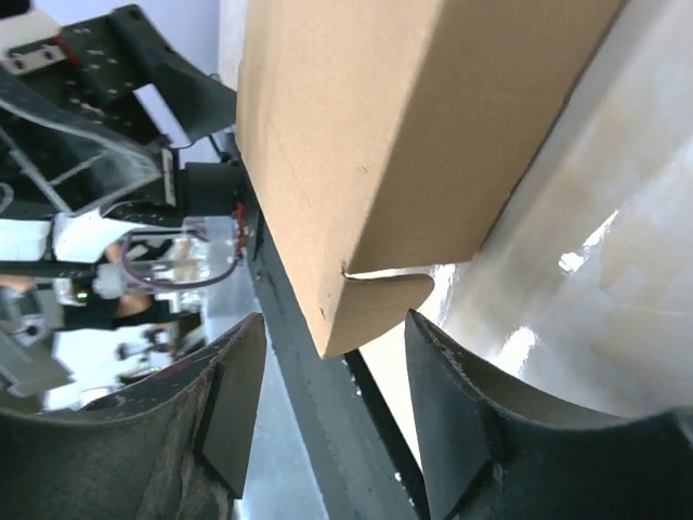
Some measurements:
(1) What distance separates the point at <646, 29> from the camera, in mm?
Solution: 98 mm
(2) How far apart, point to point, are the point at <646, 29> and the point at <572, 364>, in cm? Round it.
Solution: 9 cm
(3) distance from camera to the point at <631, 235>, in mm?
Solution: 105 mm
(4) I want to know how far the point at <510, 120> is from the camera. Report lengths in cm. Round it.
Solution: 11 cm
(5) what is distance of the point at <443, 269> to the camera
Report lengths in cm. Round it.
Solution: 18 cm
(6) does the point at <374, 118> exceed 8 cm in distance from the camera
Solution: Yes
